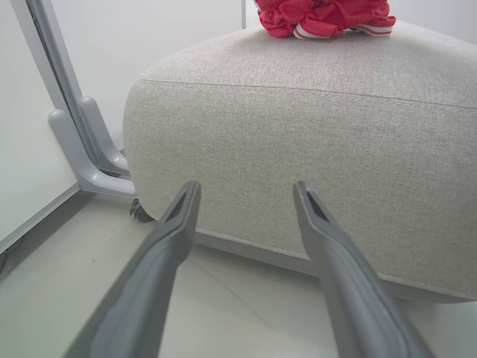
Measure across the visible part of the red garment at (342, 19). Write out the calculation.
Actual span ≈ 18.0 cm
Edges: (260, 19), (395, 19)
Span in pixels = 395 - 260 = 135 px
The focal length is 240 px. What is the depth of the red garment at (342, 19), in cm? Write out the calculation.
Depth = focal length × actual span / span in pixels = 240 × 18.0 / 135 = 32.0 cm
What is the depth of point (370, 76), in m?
0.234
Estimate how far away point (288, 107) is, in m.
0.242
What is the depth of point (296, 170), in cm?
25.5
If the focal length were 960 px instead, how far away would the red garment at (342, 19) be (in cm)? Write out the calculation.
Depth = focal length × actual span / span in pixels = 960 × 18.0 / 135 = 128.0 cm
